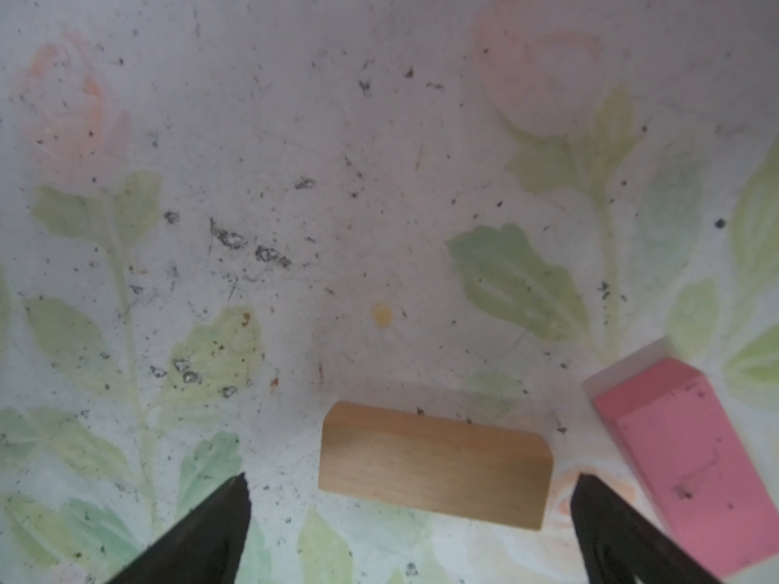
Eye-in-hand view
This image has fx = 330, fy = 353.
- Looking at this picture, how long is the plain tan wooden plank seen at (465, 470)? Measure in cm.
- 7.4 cm
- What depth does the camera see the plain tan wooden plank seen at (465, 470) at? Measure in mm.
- 107 mm
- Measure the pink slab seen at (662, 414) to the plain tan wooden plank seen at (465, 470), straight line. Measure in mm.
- 61 mm
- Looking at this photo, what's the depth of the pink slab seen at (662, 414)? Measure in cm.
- 9.9 cm
